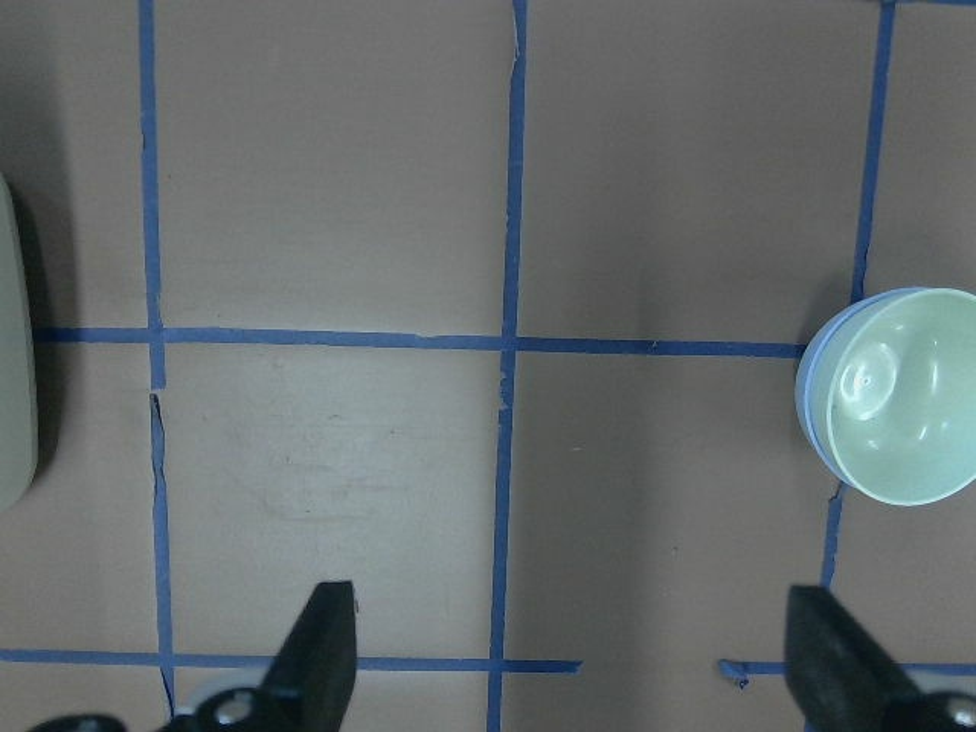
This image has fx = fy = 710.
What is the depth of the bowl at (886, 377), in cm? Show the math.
Real size ≈ 13.0 cm
Edge pixels: (885, 293), (885, 502)
Size in pixels = 502 - 293 = 209 px
Distance = focal length × real size / size in pixels = 710 × 13.0 / 209 = 44.2 cm
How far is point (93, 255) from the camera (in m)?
0.474
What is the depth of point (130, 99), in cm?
46.0
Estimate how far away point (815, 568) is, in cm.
51.5
